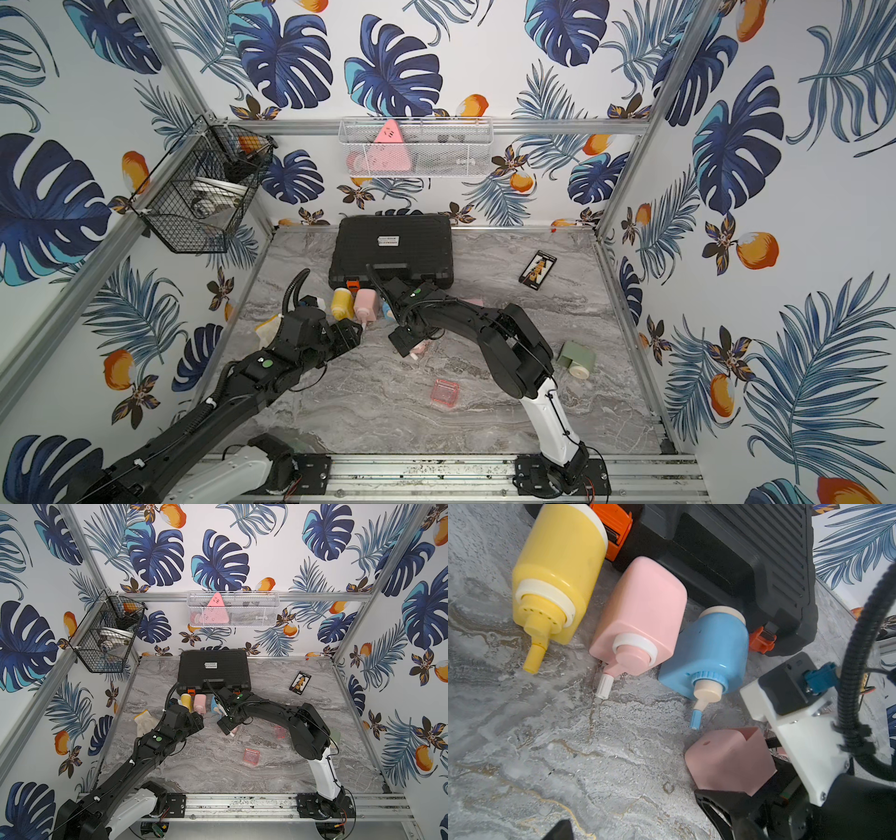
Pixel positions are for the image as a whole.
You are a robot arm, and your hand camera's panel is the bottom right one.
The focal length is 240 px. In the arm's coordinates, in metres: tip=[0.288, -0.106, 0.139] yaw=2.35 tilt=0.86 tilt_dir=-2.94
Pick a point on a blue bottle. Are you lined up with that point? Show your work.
Blue bottle: pixel (707, 653)
Spot straight below the gripper: (576, 793)
Error right in the picture: about 0.086 m
Error up in the picture: about 0.109 m
Picture right, in the arm's axes = (cos(yaw), sin(yaw)) = (cos(2.35), sin(2.35)) = (-0.703, 0.711)
Picture up, in the arm's axes = (-sin(yaw), cos(yaw)) = (-0.711, -0.703)
Move = error right * picture right + error up * picture up = 0.086 * (-0.703, 0.711) + 0.109 * (-0.711, -0.703) = (-0.138, -0.015) m
Target = tip + move = (0.288, -0.106) + (-0.138, -0.015) = (0.150, -0.121) m
Length of the move = sqrt((-0.138)^2 + (-0.015)^2) = 0.139 m
Lined up (within 0.02 m)? 0.139 >= 0.02, so no
